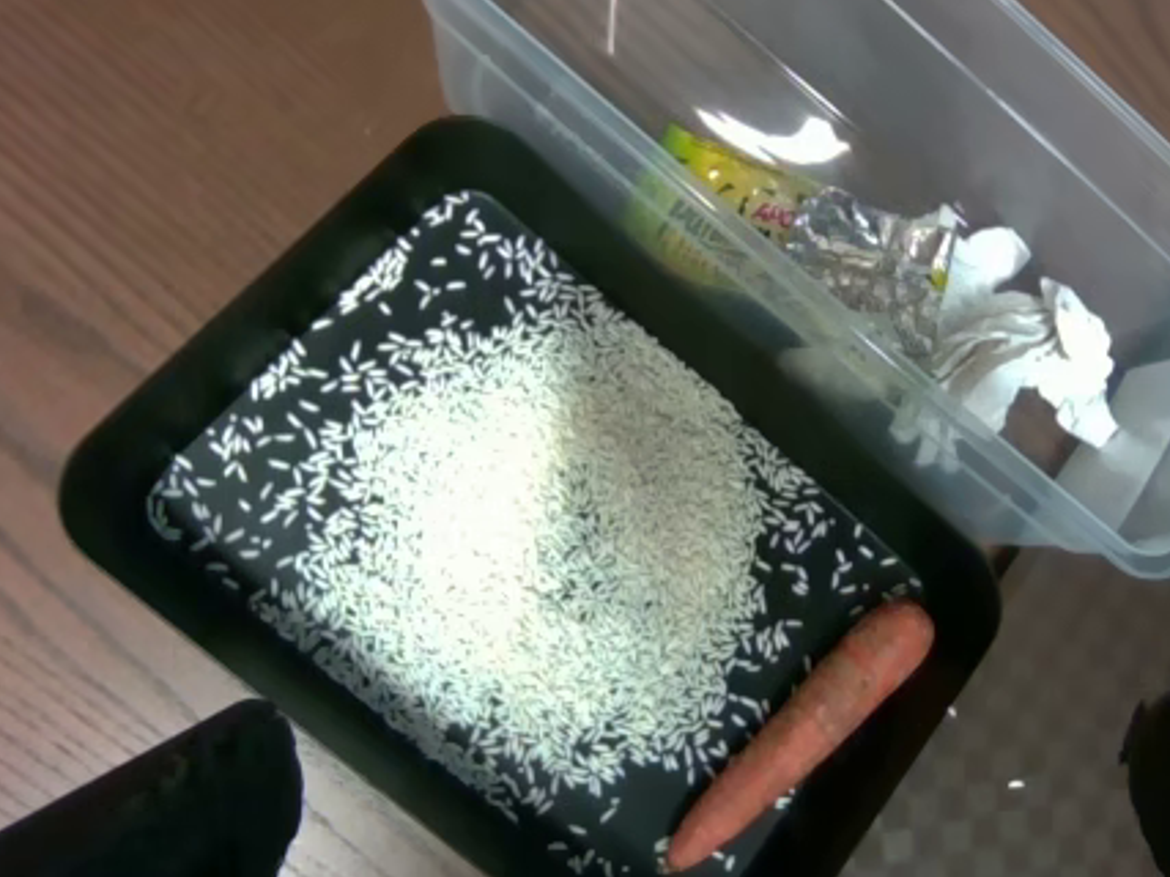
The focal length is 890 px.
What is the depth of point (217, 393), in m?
0.296
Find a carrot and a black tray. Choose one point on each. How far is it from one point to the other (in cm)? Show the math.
Carrot: pixel (875, 659), depth ≈ 32.3 cm
Black tray: pixel (461, 154), depth ≈ 32.1 cm
Gap in the image plane ≈ 23.6 cm
Depth gap = 32.3 - 32.1 = 0.2 cm
Distance = √(gap in the image plane² + depth gap²) = √(23.6² + 0.2²) = 23.6 cm
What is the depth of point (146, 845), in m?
0.071
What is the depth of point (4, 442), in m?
0.289
